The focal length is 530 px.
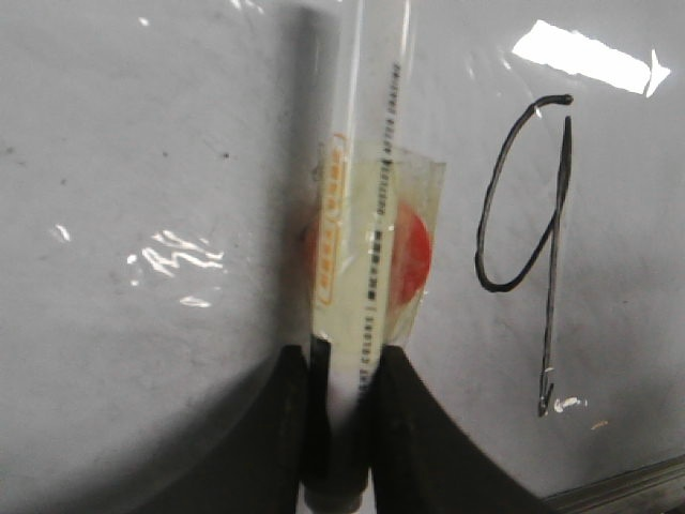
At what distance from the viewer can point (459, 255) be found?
0.148 metres

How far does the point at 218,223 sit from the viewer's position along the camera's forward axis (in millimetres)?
111

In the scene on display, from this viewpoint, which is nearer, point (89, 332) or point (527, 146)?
point (89, 332)

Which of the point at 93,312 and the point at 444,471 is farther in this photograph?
the point at 93,312

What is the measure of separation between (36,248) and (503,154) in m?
0.120

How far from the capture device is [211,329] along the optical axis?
0.369 feet

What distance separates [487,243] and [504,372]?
1.61 inches

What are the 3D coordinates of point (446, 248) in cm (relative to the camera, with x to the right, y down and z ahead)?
(2.8, 0.4, 14.5)

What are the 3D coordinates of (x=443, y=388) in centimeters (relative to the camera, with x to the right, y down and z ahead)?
(2.8, 4.3, 14.9)

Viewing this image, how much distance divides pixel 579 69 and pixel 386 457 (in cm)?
13.7

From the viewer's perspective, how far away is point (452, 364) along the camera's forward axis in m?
0.150

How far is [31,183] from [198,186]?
0.029 meters

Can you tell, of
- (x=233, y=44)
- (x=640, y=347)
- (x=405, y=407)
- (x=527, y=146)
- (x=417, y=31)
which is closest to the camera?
(x=405, y=407)

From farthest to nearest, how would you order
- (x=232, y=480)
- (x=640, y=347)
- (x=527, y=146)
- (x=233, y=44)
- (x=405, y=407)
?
(x=640, y=347) > (x=527, y=146) > (x=233, y=44) > (x=405, y=407) > (x=232, y=480)

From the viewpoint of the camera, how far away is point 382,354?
0.107 metres

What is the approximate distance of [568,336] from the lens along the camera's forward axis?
178 mm

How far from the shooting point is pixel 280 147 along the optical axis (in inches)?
4.61

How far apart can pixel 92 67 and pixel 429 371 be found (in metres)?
0.109

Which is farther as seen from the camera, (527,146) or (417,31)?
(527,146)

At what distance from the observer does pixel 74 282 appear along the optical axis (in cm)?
10.0

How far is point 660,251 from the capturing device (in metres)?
0.205

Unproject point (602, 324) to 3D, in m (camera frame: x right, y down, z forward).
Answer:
(0.092, 0.032, 0.188)

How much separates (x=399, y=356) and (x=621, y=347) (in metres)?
0.128
